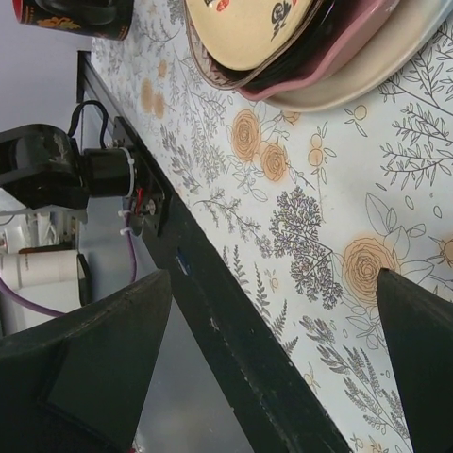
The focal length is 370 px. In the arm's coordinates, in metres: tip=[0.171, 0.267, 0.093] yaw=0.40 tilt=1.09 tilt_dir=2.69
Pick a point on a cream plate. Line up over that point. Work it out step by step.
Cream plate: pixel (415, 19)
Spot straight below the gripper: (391, 254)
Offset right in the picture ≈ 0.017 m
Offset up in the picture ≈ 0.109 m
Picture right, in the arm's axes = (cos(yaw), sin(yaw)) = (cos(0.40), sin(0.40)) = (0.921, 0.389)
Picture up, in the arm's axes = (-sin(yaw), cos(yaw)) = (-0.389, 0.921)
Move = offset right × picture right + offset up × picture up = 0.017 × (0.921, 0.389) + 0.109 × (-0.389, 0.921) = (-0.027, 0.107) m
Goal = tip + move = (0.171, 0.267) + (-0.027, 0.107) = (0.144, 0.374) m
Distance to move = √((-0.027)² + 0.107²) = 0.110 m
Lined up already (within 0.02 m)? 0.110 ≥ 0.02, so no
